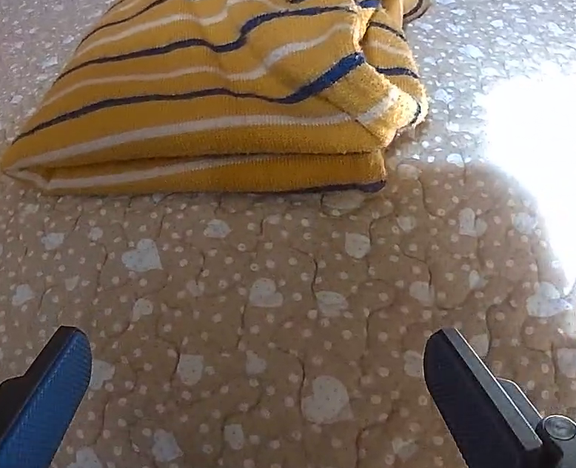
Could you estimate how far the point at (106, 305) is from the camera? I need it in m.

0.177m.

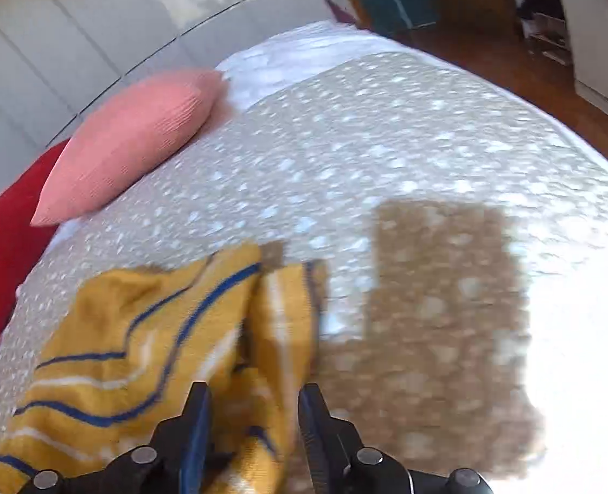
Could you estimate how far the point at (357, 244) is from the camera? I need it in m.

0.213m.

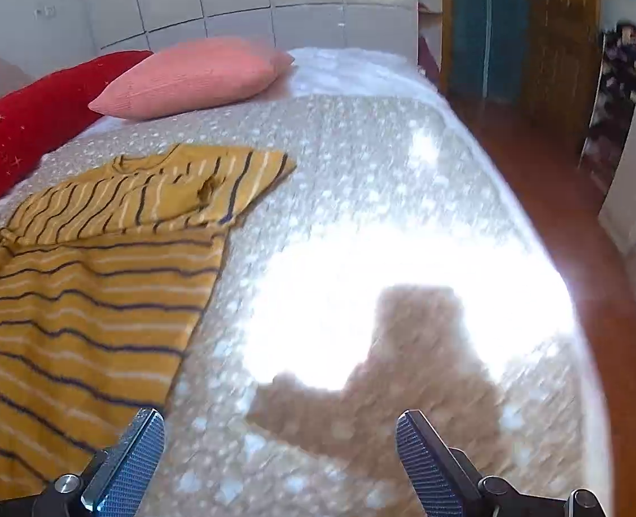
Could you estimate how far the point at (289, 154) is from the camera? I need it in m.

0.457m.

